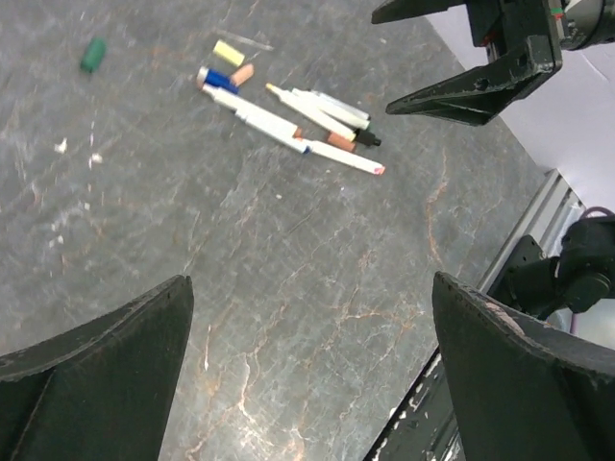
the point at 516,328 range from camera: 3.6 inches
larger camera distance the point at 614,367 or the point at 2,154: The point at 2,154
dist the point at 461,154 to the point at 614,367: 22.1 inches
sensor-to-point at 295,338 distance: 14.1 inches
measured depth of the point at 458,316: 4.7 inches
